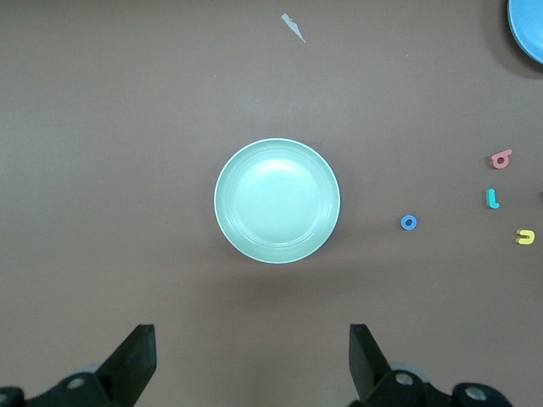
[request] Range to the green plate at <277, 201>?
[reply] That's 53.5 cm.
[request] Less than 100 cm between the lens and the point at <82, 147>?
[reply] Yep
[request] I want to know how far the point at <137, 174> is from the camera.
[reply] Looks like 54.1 cm.
